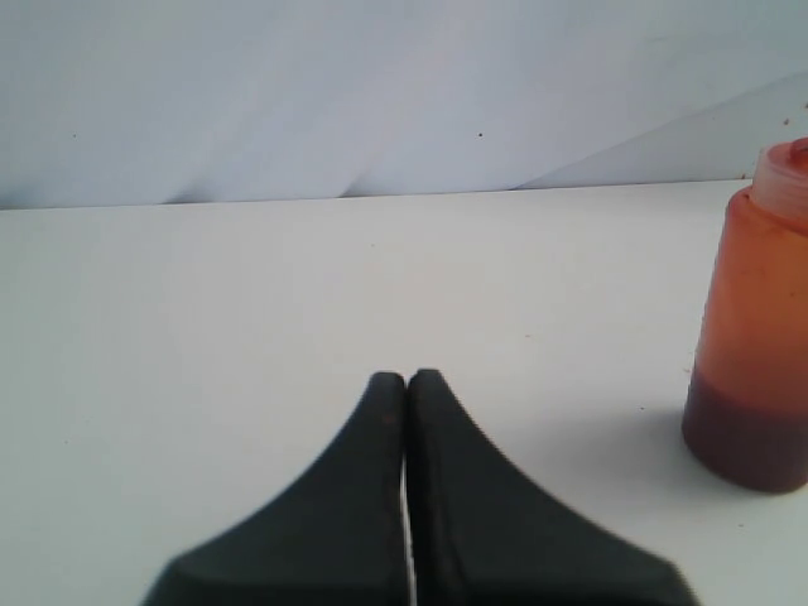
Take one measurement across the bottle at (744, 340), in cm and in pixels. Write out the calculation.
Physical size ≈ 15.3 cm
Edges: (744, 187), (744, 486)
Size in pixels = 486 − 187 = 299 px
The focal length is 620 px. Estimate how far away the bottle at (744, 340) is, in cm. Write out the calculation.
Distance = focal length × physical size ÷ size in pixels = 620 × 15.3 ÷ 299 = 31.7 cm
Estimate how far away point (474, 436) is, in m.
0.09
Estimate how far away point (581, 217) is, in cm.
63.1
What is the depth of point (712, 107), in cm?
66.7
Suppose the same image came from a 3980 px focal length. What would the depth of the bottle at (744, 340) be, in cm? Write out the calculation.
Distance = focal length × physical size ÷ size in pixels = 3980 × 15.3 ÷ 299 = 203.7 cm
